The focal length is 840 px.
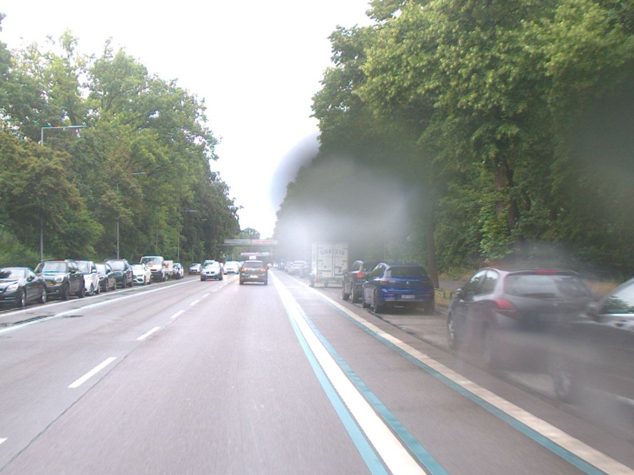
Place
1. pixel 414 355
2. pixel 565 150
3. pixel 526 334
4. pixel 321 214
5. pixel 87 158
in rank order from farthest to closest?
1. pixel 321 214
2. pixel 87 158
3. pixel 565 150
4. pixel 414 355
5. pixel 526 334

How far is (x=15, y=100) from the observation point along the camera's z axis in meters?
53.7

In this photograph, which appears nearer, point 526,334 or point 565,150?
point 526,334

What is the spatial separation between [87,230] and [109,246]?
75.7ft

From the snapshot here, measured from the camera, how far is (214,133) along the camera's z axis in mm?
76578

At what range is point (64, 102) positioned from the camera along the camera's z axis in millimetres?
71942

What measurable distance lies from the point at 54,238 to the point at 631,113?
33330 mm

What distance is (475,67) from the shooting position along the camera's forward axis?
23.6m

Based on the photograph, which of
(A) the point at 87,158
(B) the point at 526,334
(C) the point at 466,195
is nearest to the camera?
(B) the point at 526,334

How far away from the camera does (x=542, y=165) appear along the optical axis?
36428 millimetres

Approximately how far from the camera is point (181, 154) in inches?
3029

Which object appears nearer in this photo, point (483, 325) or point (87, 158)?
point (483, 325)

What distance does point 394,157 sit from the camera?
42991 mm

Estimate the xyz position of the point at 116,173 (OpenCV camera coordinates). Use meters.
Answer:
(-15.16, -4.62, 62.84)

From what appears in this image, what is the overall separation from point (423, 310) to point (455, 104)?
19.2ft

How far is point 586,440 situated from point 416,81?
18.2m

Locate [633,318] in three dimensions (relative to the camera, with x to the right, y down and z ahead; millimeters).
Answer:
(2989, 732, 8143)

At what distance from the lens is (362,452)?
22.0ft

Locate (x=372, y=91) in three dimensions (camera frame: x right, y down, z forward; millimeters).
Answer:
(1612, -4098, 25068)

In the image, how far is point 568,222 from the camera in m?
32.8

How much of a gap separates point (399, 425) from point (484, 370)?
14.4 ft

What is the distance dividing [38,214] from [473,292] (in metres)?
34.7

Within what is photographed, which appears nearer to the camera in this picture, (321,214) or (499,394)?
(499,394)
